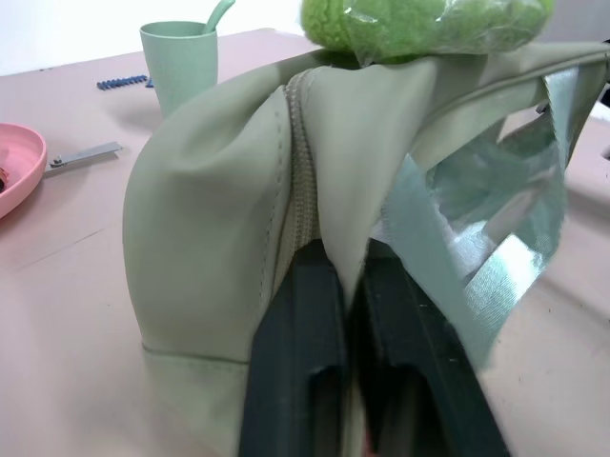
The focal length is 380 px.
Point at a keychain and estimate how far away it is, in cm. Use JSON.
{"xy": [420, 24], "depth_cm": 9.6}
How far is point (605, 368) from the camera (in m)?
0.22
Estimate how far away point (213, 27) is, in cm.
35.7
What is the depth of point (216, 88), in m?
0.11
